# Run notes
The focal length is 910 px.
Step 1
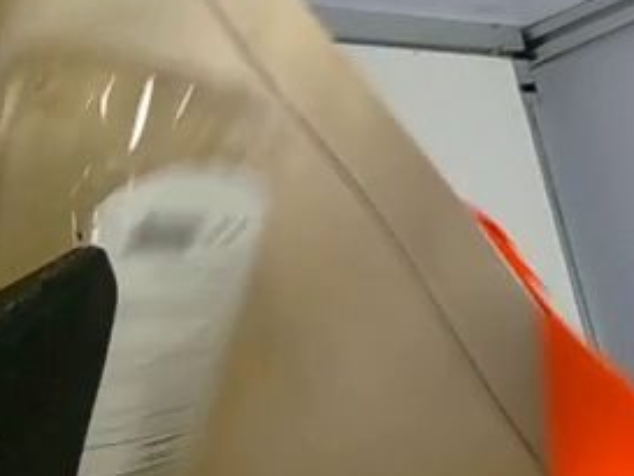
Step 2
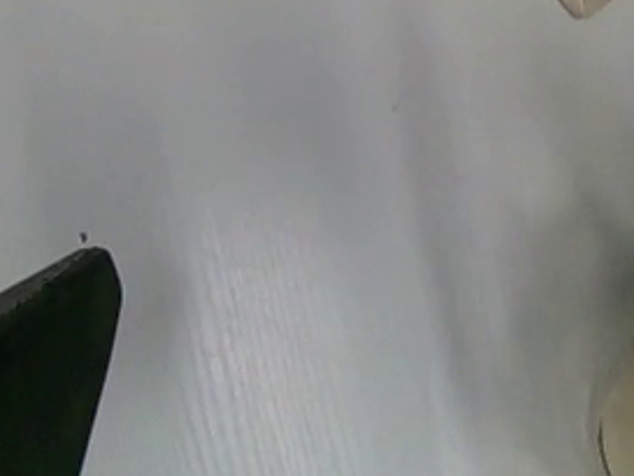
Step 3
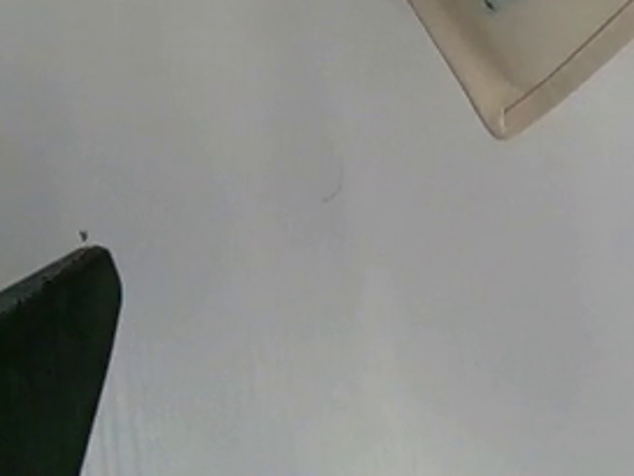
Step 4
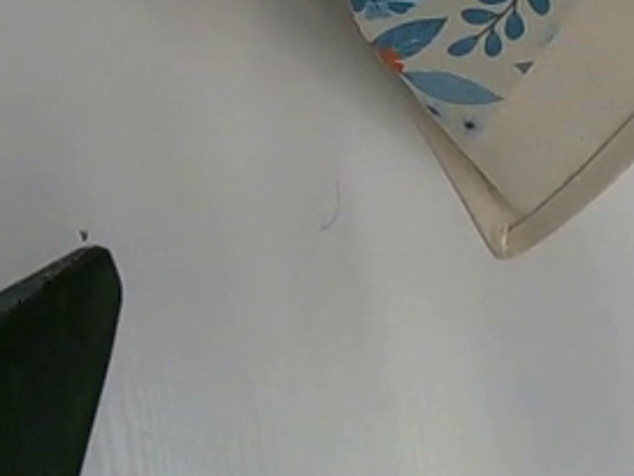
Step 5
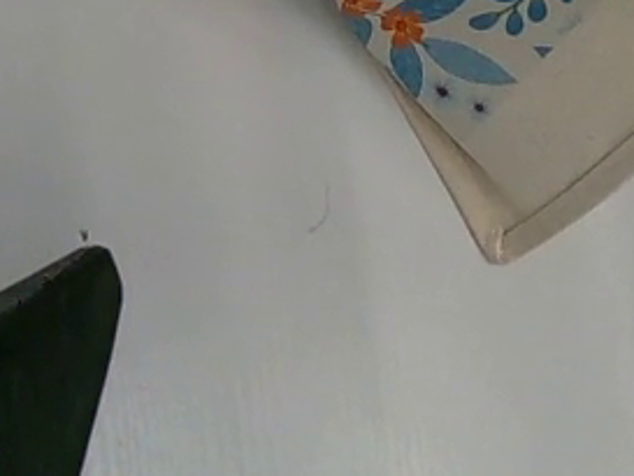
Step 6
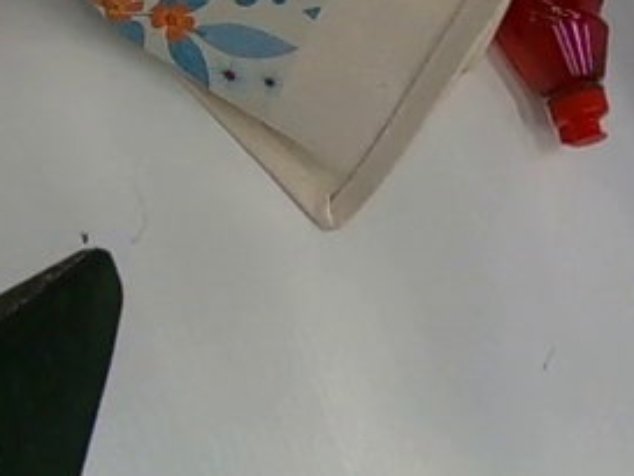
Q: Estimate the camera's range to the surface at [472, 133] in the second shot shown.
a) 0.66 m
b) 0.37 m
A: b)
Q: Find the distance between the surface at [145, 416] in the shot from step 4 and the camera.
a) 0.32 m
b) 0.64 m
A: a)
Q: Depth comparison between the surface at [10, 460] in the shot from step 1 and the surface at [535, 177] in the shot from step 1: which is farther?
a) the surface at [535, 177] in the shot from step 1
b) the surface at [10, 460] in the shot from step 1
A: a)
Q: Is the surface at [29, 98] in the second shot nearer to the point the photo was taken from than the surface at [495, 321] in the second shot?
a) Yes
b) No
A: a)
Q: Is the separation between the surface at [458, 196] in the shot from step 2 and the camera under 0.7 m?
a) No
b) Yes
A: b)
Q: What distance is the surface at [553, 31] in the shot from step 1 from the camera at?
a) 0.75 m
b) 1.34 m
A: a)
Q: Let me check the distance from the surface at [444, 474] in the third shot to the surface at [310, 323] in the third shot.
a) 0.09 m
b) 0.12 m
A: a)
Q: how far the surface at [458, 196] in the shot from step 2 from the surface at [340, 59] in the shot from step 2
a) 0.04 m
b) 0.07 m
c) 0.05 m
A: b)
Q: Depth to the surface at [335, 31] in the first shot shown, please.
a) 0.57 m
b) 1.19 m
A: a)
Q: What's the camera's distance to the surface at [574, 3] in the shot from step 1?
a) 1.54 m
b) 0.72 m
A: b)
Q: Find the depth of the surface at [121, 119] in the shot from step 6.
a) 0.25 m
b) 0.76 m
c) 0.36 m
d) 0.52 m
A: c)
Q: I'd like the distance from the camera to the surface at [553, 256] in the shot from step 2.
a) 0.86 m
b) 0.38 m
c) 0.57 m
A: b)
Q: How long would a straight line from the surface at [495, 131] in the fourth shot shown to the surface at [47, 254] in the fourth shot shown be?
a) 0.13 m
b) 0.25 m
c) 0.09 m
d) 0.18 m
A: d)
